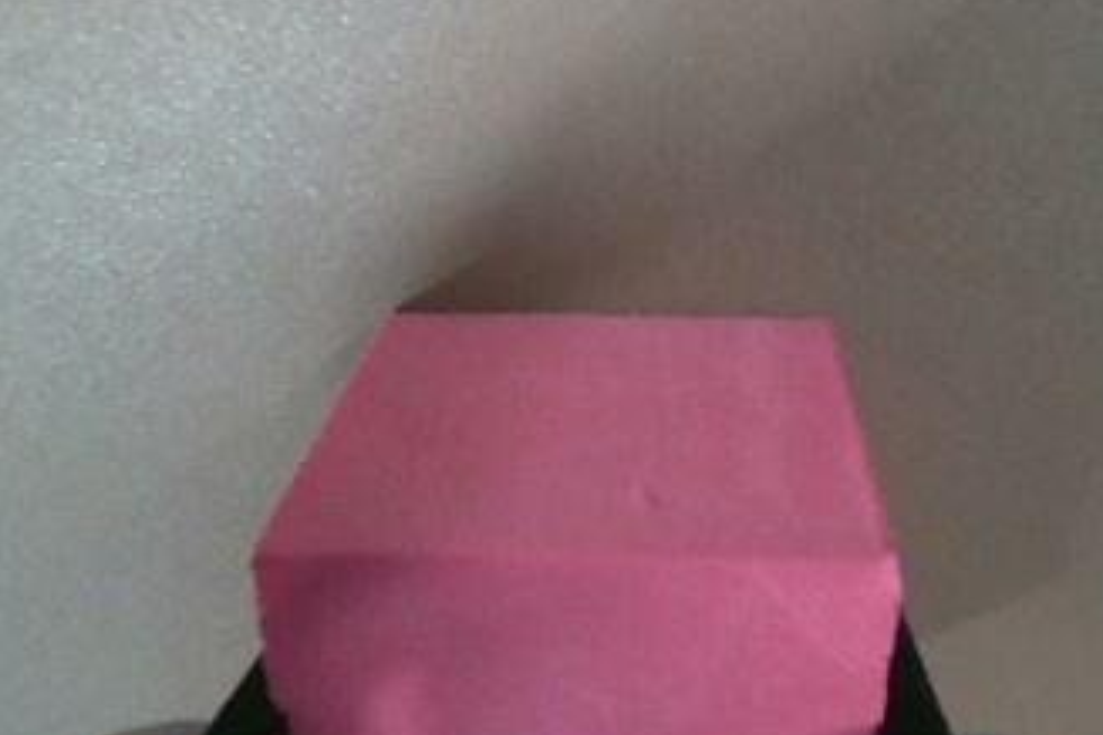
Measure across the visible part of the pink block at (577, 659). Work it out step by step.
Real size ≈ 5.9 cm
Edge pixels: (268, 659), (885, 659)
Size in pixels = 885 − 268 = 617 px
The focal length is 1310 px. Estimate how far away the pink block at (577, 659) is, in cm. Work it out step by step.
Depth = focal length × real size ÷ size in pixels = 1310 × 5.9 ÷ 617 = 12.5 cm
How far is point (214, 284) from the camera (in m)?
0.175
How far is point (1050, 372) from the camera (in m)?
0.178
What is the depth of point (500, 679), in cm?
12.5
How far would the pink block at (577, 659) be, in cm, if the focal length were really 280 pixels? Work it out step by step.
Depth = focal length × real size ÷ size in pixels = 280 × 5.9 ÷ 617 = 2.7 cm
